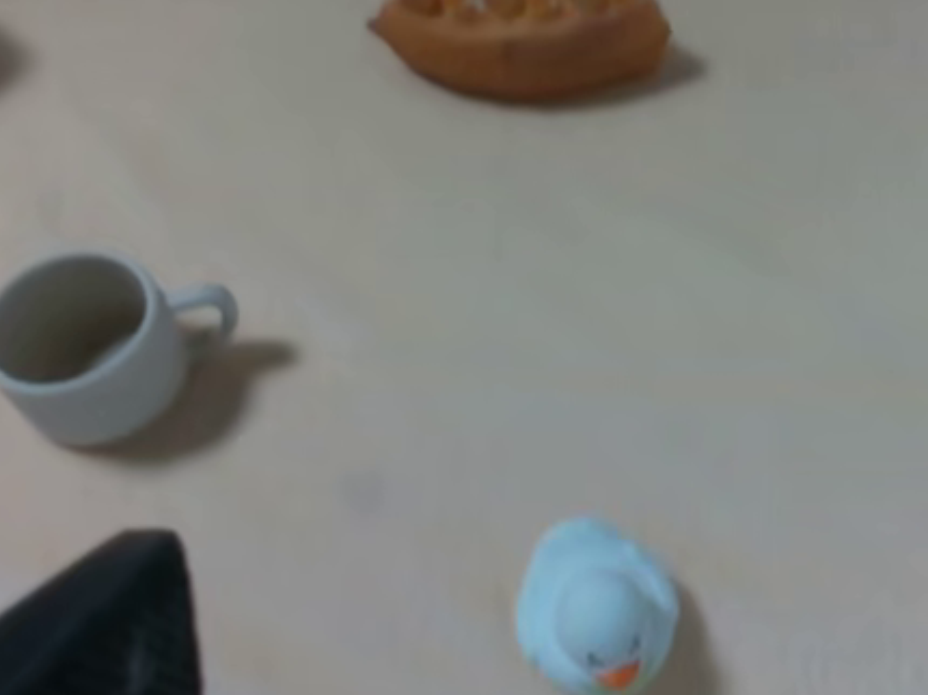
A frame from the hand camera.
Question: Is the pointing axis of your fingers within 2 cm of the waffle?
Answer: Nope.

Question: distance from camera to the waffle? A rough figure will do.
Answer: Depth: 49 cm.

